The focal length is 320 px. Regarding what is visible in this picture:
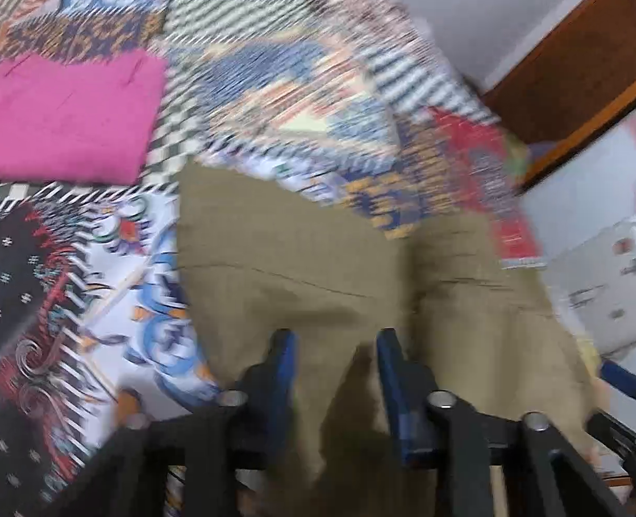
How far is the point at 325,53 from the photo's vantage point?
257 millimetres

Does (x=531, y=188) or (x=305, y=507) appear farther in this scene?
(x=531, y=188)

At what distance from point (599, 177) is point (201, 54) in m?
1.340

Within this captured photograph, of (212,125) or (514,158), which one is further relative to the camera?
(514,158)

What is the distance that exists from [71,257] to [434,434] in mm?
187

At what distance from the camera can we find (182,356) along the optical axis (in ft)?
0.450

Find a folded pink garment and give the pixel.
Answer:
(49, 126)

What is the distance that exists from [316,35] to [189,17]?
182 millimetres

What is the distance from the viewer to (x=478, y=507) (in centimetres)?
4.1

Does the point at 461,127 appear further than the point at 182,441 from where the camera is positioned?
Yes

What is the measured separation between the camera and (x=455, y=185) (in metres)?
0.289

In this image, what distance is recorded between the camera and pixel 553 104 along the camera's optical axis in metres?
1.372

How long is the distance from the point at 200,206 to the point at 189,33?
12.37 inches

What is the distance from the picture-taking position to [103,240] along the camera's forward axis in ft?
0.512

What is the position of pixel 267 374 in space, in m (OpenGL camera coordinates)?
(-0.015, -0.034, -0.089)

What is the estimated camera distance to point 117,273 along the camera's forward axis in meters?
0.162

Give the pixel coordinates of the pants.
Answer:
[283, 261]

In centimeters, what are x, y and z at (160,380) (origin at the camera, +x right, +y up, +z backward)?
(-7.3, -5.6, -12.7)

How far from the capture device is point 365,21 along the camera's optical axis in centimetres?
38.1
